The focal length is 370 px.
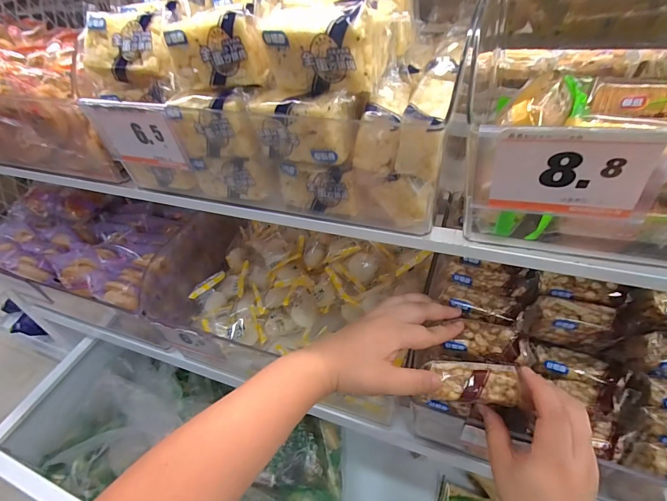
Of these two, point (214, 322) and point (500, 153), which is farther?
point (214, 322)

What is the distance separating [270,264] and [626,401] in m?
0.436

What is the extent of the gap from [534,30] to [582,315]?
1.550ft

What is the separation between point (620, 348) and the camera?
0.355 m

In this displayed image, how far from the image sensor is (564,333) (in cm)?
36.0

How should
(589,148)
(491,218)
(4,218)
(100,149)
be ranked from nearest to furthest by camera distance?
1. (589,148)
2. (491,218)
3. (100,149)
4. (4,218)

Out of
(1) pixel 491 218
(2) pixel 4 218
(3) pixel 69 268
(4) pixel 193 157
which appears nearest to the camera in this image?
(1) pixel 491 218

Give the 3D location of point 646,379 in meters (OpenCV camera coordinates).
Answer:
(0.282, 0.116, 0.334)

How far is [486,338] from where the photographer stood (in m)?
0.341

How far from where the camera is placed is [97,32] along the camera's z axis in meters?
0.313

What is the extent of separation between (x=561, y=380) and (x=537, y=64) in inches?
26.84

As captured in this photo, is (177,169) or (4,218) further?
(4,218)

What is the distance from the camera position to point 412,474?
0.667 m

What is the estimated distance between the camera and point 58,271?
503 mm

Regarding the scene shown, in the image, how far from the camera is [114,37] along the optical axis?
12.14 inches

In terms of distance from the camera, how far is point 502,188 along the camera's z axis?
24.4 cm

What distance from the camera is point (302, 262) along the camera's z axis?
0.560 meters

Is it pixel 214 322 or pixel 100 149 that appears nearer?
pixel 100 149

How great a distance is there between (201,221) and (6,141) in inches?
9.14

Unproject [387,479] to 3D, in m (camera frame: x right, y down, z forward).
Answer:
(0.098, 0.417, 0.677)

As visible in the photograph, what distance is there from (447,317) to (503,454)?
0.118 meters

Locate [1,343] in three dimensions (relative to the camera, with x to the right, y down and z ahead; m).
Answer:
(-0.892, 0.251, 0.999)

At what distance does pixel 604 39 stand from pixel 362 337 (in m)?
0.601
